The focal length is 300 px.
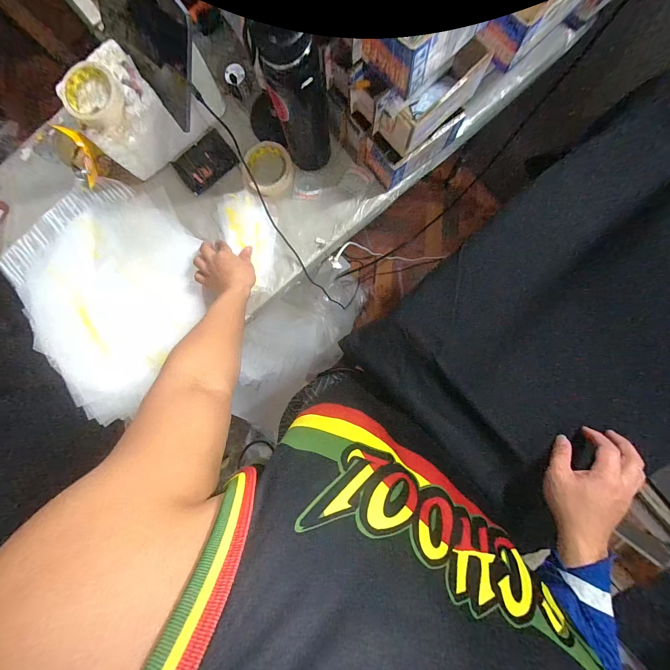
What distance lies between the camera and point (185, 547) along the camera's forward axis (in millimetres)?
136

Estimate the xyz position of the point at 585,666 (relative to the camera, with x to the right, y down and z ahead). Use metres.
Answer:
(0.150, 0.199, 0.178)

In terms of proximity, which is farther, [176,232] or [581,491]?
[176,232]

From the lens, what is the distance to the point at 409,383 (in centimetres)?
45.6

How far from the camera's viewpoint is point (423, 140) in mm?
483

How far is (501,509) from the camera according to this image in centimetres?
43.0

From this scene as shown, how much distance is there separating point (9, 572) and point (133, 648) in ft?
0.216

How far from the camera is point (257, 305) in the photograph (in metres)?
0.594

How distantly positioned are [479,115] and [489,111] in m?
0.020

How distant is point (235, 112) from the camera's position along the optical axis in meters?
0.601

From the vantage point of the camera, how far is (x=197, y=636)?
111 millimetres

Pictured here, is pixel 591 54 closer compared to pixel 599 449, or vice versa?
pixel 599 449

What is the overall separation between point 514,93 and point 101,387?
3.327 ft

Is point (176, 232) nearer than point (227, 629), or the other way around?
point (227, 629)

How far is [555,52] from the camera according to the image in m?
0.559

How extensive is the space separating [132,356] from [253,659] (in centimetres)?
63.6

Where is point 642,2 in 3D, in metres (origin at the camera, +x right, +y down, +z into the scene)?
(0.543, -0.588, 0.525)

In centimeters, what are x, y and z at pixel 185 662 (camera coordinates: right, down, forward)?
(-5.3, 11.6, 10.5)

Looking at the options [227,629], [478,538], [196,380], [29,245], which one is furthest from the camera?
[29,245]

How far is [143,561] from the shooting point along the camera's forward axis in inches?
5.02

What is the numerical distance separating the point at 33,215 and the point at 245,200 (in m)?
0.501

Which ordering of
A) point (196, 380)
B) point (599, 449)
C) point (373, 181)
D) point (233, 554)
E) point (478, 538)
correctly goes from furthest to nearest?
point (373, 181), point (599, 449), point (196, 380), point (478, 538), point (233, 554)

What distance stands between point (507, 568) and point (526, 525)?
268 mm
